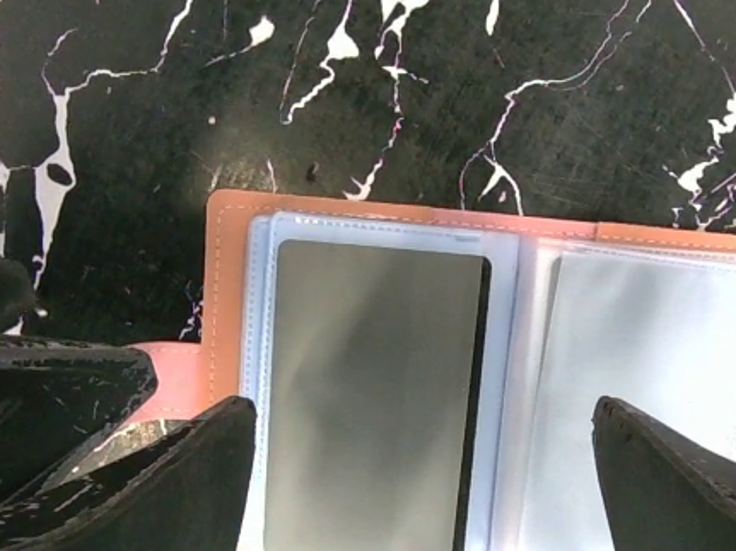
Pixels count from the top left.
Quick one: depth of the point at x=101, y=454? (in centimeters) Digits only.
19.2

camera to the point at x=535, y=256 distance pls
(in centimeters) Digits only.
16.6

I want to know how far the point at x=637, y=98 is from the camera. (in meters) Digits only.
0.172

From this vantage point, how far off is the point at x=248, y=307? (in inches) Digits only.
6.9

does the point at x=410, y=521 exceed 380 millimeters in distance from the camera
no

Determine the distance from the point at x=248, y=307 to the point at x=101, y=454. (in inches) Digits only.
2.5

